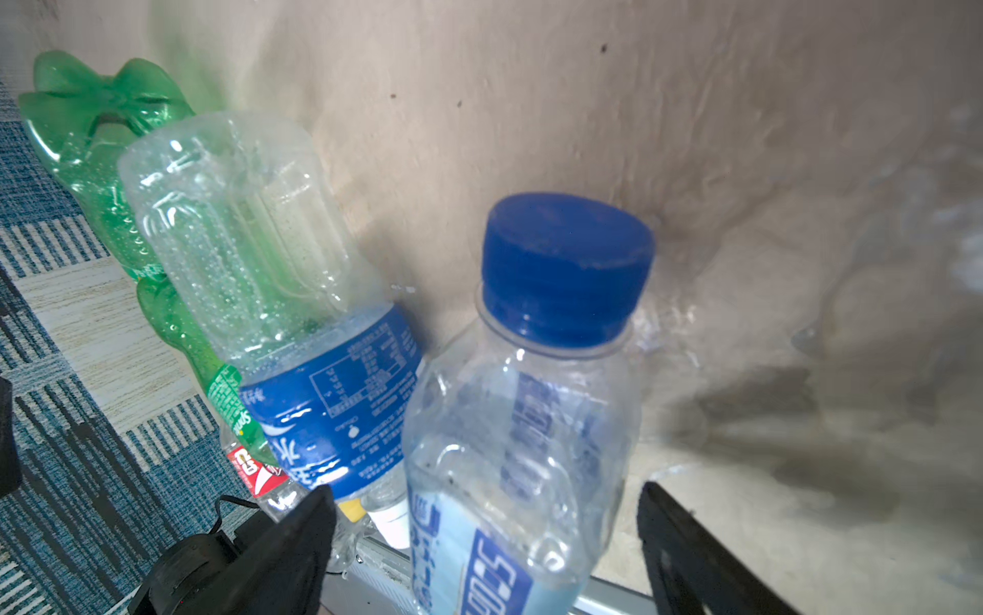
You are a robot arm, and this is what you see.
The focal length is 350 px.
1. How much lateral travel brings the tool tip in line with the blue-labelled bottle at pixel column 524, row 413? Use a full sentence.
The left/right gap between the gripper fingers and the blue-labelled bottle at pixel column 524, row 413 measures 0.3 in to the right.
2. The blue cap: left or right of the hand? Use a full sentence.
With the gripper as reference, the blue cap sits to the right.
3. Aligning with the green bottle at pixel column 87, row 114. Lateral correction? Vertical correction? Use a full sentence.
In its own frame, the gripper should go toward the green bottle at pixel column 87, row 114 by 6.1 in to the left and 3.5 in up.
4. vertical offset, wrist-cam image, gripper line to the blue cap
Use a full sentence.
Seen from the wrist camera, the blue cap sits off the gripper axis vertically, at 2.4 in up.
5. After going 1.7 in forward, am I still short of the green bottle at pixel column 87, row 114? (yes/no)
yes
